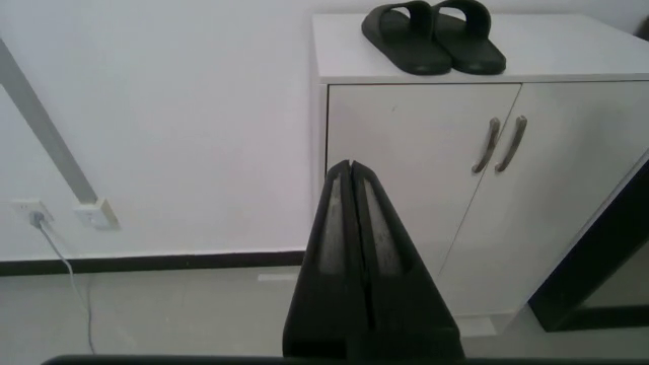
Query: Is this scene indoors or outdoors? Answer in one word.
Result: Indoors
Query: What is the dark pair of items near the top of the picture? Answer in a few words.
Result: A pair of slippers
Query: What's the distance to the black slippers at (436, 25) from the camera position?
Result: 18.3 inches
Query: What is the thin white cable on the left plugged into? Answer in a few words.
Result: A wall outlet
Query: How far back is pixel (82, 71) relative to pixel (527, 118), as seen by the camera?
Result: 6.9 inches
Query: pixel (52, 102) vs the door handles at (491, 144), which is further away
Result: pixel (52, 102)
